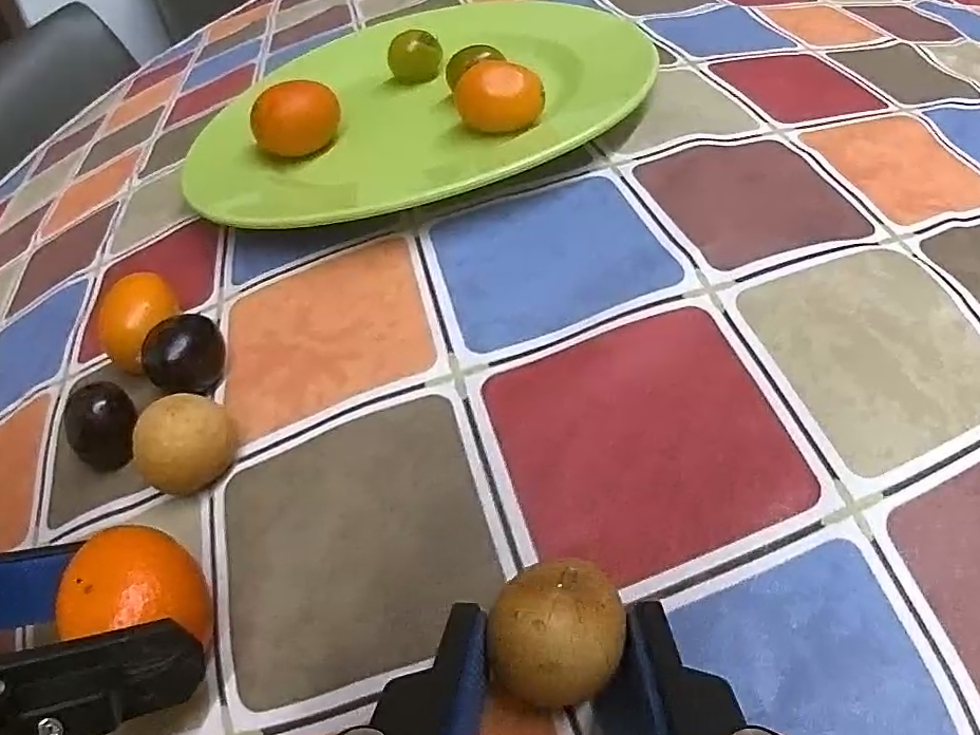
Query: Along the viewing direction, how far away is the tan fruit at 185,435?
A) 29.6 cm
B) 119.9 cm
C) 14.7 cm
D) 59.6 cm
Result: C
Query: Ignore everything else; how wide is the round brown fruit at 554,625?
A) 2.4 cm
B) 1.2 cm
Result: A
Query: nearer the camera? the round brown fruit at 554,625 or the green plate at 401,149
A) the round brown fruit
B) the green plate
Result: A
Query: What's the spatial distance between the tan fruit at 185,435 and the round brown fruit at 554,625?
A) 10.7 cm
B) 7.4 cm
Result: A
